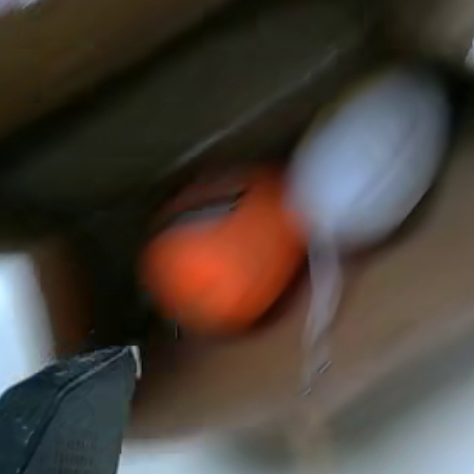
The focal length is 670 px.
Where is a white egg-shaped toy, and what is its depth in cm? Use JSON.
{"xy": [365, 164], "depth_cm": 22.0}
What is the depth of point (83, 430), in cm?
8.1
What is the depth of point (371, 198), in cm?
21.9
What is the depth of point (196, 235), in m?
0.226
